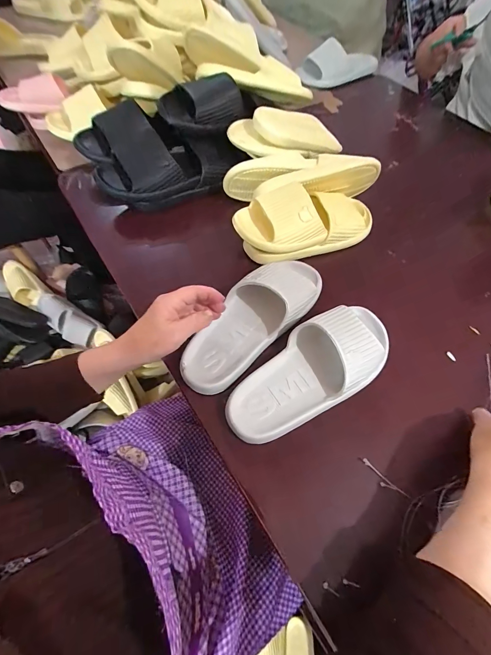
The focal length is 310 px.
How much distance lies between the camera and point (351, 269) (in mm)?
541

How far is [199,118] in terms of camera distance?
22.62 inches

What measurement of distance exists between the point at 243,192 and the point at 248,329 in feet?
0.953

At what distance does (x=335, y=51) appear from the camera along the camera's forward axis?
91.3 centimetres

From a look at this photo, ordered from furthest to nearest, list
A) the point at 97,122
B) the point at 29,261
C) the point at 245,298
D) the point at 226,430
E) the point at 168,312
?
the point at 29,261
the point at 97,122
the point at 245,298
the point at 226,430
the point at 168,312

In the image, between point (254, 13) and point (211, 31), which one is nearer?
point (211, 31)

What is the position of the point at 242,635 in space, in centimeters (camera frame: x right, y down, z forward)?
(-0.4, 41.0, 41.2)

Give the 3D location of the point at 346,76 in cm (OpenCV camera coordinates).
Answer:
(29.9, -74.2, 89.6)

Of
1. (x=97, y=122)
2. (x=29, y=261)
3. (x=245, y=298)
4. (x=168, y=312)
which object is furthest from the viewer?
(x=29, y=261)

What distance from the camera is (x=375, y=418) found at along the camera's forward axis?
1.373ft

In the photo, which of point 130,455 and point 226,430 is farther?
point 130,455

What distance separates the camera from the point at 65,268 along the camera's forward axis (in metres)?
1.437

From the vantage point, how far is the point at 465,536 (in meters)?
0.275

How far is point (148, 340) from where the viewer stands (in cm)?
34.6

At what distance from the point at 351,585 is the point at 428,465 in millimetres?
165

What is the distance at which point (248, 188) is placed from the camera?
570mm

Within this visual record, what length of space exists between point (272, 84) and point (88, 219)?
48.3cm

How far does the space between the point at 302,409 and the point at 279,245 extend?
25.7 centimetres

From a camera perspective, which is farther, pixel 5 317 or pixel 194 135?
pixel 5 317

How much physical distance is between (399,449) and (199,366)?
279 millimetres

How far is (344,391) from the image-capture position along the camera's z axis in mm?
384

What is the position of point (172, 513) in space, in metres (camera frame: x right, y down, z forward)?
(-0.097, 0.250, 0.416)

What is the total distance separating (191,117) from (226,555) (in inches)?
29.75
